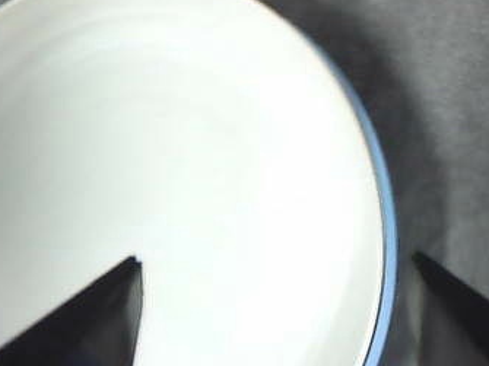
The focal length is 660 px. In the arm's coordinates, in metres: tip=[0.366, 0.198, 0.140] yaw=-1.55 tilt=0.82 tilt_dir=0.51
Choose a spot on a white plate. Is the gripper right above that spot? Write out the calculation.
White plate: at (120, 222)
Going straight down, the gripper lands at: (398, 303)
Offset right in the image ≈ -0.115 m
Offset up in the image ≈ 0.033 m
Image right, in the arm's axes = (cos(yaw), sin(yaw)) = (cos(-1.55), sin(-1.55)) = (0.021, -1.000)
Image up, in the arm's axes = (-sin(yaw), cos(yaw)) = (1.000, 0.021)
Move = offset right × image right + offset up × image up = -0.115 × (0.021, -1.000) + 0.033 × (1.000, 0.021) = (0.031, 0.116) m
Target = tip + move = (0.366, 0.198) + (0.031, 0.116) = (0.397, 0.314) m
Distance to move = √(0.031² + 0.116²) = 0.120 m
Lined up (within 0.02 m)? 0.120 ≥ 0.02, so no
